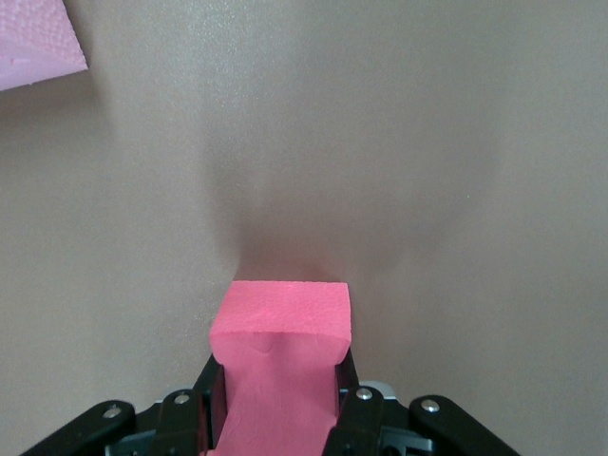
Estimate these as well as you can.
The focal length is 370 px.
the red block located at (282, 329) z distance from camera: 0.14 m
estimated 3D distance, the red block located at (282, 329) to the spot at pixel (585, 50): 0.19 m
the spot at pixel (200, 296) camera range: 0.19 m
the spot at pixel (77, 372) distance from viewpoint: 0.19 m
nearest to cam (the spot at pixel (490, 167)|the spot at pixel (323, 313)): the spot at pixel (323, 313)
